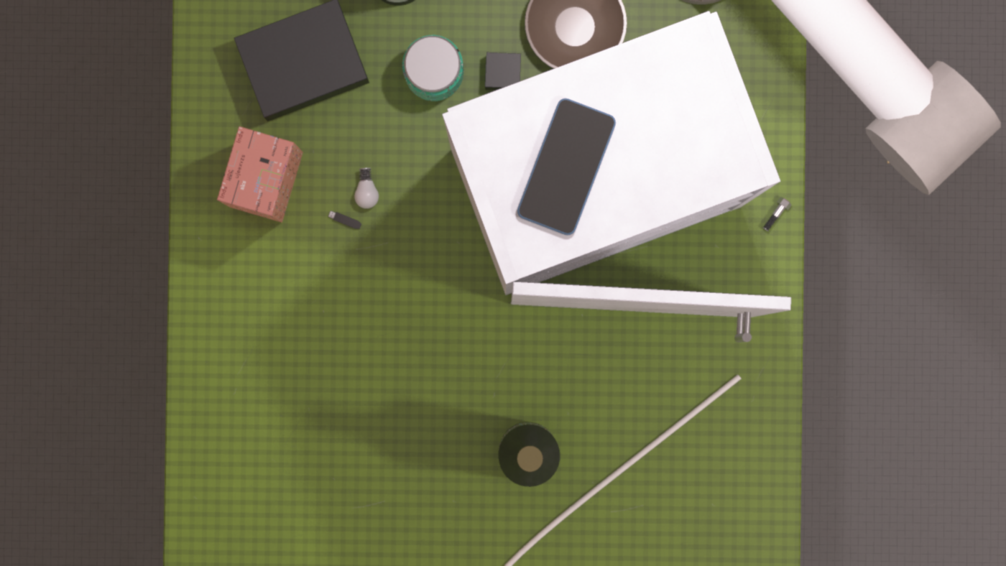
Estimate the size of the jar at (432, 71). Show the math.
Actual span ≈ 8.3 cm
Opposite edges: (432, 35), (432, 100)
Apparent span = 100 - 35 = 65 px
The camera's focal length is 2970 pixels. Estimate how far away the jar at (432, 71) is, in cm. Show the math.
Distance = focal length × actual span / apparent span = 2970 × 8.3 / 65 = 379.2 cm
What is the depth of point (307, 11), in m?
3.777
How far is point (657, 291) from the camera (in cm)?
328.3
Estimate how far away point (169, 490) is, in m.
3.825
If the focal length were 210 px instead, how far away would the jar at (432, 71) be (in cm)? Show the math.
Distance = focal length × actual span / apparent span = 210 × 8.3 / 65 = 26.8 cm
